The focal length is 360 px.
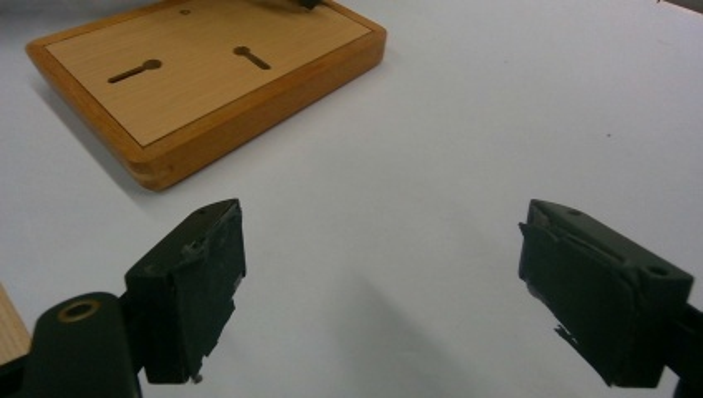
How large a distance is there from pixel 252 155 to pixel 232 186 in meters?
0.022

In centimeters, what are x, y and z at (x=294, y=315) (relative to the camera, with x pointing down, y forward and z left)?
(4.6, 14.0, 2.2)

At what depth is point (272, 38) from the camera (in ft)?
0.708

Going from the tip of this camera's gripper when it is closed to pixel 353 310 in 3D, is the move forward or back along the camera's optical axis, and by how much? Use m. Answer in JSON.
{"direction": "forward", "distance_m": 0.031}

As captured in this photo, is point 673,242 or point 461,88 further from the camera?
point 461,88

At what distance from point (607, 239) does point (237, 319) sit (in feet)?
0.402

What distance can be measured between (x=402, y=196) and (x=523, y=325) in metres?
0.076

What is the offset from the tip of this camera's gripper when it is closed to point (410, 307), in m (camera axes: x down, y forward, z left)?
(0.037, 0.033, -0.015)

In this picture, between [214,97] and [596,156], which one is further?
[596,156]

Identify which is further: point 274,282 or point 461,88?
point 461,88

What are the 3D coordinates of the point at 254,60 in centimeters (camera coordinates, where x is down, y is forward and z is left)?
(-7.8, 20.3, 5.4)

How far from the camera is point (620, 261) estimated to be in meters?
0.065

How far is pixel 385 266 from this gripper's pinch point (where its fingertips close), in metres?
0.049

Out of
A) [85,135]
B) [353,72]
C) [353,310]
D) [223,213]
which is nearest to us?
[223,213]

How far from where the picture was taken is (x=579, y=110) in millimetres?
229

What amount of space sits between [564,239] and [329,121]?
15.3cm

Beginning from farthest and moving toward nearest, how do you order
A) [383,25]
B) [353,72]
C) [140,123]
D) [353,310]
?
[383,25] > [353,72] > [140,123] > [353,310]

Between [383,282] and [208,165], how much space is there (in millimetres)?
106

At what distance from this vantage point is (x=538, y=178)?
0.192m

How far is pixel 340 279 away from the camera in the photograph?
151mm

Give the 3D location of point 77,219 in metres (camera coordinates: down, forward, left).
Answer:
(0.009, 0.159, 0.122)

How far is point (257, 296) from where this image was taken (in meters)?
0.145

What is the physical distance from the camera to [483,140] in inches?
8.13

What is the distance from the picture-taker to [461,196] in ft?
0.593

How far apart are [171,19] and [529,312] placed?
0.832ft

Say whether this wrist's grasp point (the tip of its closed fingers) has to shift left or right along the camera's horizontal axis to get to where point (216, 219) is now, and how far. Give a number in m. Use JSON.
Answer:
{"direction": "left", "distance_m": 0.039}

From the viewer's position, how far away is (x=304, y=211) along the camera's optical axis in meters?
0.170
